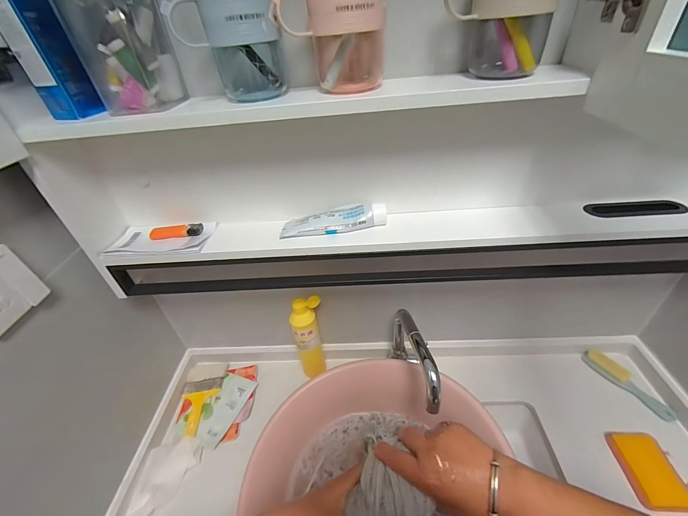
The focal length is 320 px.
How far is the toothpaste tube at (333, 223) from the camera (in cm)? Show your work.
Edge pixels: (280, 233), (387, 213)
Physical span across the line of sight ≈ 17.0 cm
Apparent span = √((387 − 280)² + (233 − 213)²) = 109 px
Depth = focal length × physical span / apparent span = 320 × 17.0 / 109 = 49.9 cm
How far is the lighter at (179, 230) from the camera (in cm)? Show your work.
Edge pixels: (148, 234), (203, 228)
Physical span across the line of sight ≈ 9.1 cm
Apparent span = √((203 − 148)² + (234 − 228)²) = 55 px
Depth = focal length × physical span / apparent span = 320 × 9.1 / 55 = 52.9 cm
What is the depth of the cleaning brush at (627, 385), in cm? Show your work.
Edge pixels: (584, 352), (677, 417)
Physical span across the line of sight ≈ 23.9 cm
Apparent span = √((677 − 584)² + (417 − 352)²) = 113 px
Depth = focal length × physical span / apparent span = 320 × 23.9 / 113 = 67.7 cm
